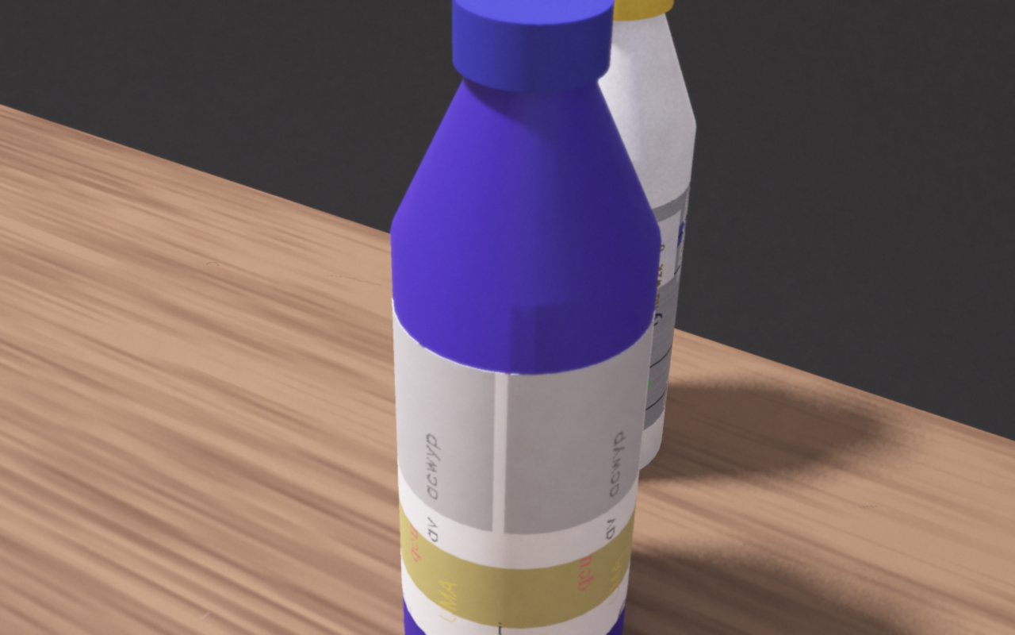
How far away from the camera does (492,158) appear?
0.242m

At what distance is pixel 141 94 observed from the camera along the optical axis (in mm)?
2511

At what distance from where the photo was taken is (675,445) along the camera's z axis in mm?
392

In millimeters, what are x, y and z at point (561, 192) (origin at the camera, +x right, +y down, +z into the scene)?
(10, -23, 242)

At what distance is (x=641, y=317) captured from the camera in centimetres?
26.2

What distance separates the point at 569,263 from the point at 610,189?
0.055 feet

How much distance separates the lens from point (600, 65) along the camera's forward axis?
9.42 inches

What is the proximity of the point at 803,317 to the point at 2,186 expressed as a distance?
1.527 m

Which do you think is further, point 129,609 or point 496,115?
point 129,609

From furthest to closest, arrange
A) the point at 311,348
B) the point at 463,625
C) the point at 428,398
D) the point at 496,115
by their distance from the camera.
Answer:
the point at 311,348
the point at 463,625
the point at 428,398
the point at 496,115

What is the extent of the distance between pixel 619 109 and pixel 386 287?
0.167m

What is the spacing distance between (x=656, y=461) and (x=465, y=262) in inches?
6.23

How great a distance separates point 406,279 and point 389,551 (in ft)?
0.390

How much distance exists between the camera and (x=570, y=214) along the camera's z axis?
0.799 feet

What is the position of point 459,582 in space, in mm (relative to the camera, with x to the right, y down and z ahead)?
(-11, 59, 290)

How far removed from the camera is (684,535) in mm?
360

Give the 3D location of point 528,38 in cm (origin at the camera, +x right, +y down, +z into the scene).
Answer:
(0.4, -4.9, 22.9)

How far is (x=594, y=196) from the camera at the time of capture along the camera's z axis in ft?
0.805

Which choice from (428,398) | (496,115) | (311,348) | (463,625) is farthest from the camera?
(311,348)

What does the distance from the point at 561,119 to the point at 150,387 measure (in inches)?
8.60

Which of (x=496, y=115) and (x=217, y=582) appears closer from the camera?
(x=496, y=115)

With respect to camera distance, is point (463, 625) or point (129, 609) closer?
point (463, 625)

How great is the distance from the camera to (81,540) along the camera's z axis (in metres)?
0.353
